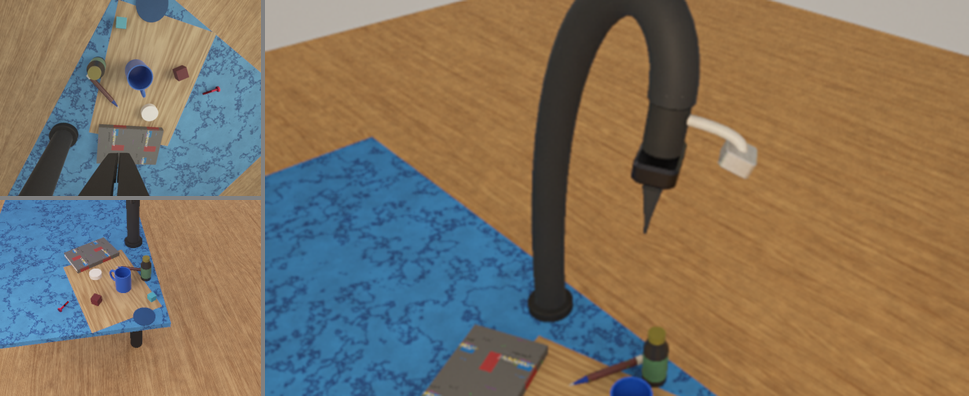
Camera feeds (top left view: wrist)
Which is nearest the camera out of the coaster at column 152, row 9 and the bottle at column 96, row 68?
bottle
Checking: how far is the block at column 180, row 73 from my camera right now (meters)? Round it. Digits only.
0.48
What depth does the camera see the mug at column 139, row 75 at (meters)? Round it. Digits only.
0.50
